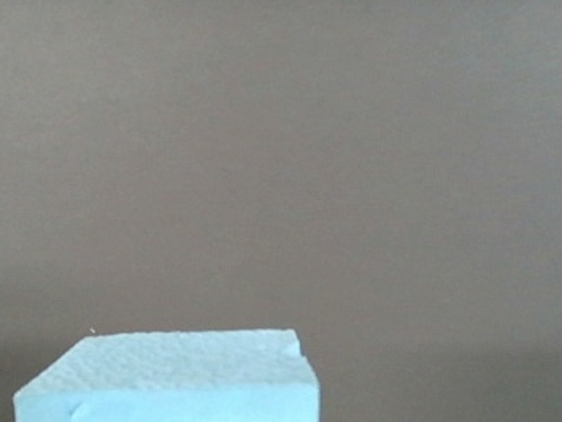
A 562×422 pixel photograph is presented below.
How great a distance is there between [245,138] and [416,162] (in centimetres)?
12.8

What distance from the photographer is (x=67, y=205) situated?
478mm

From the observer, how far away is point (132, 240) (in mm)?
479

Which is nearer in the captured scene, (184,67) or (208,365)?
(208,365)

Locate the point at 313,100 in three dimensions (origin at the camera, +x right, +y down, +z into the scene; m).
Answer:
(0.023, -0.081, 0.470)

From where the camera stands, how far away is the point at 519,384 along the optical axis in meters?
0.482

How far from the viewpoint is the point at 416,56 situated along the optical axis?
0.467 metres

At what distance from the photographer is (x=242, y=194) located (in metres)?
0.475

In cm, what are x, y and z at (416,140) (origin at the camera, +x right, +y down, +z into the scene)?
(9.8, -5.1, 47.1)

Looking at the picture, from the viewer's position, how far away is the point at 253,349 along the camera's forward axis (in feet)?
0.546

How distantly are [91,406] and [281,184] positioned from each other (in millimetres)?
359

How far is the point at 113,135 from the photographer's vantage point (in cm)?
47.4

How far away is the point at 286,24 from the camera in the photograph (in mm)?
467

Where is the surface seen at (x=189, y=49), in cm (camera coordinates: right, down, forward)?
(-7.0, -12.1, 46.9)

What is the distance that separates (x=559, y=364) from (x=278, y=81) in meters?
0.301

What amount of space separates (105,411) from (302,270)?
36.0cm

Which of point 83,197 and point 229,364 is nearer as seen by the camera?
point 229,364

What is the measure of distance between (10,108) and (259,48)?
0.201m

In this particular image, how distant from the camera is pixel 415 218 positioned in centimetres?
47.5

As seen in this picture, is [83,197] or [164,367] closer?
[164,367]

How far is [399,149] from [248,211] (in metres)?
0.121
